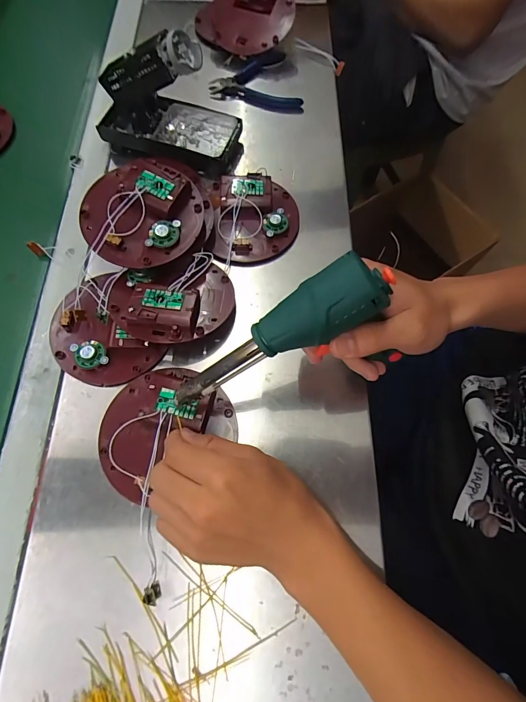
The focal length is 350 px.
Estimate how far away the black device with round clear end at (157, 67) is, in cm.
38.1
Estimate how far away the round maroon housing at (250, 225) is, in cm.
40.0
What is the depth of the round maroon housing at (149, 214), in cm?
35.4
